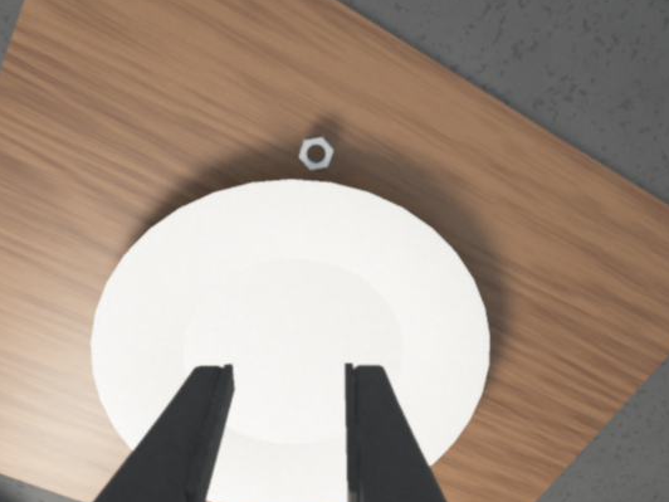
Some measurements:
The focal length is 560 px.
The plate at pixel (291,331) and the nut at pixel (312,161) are 108 mm apart.
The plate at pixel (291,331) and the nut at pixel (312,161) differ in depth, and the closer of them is the nut.
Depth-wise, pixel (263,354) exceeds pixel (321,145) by 56 mm.
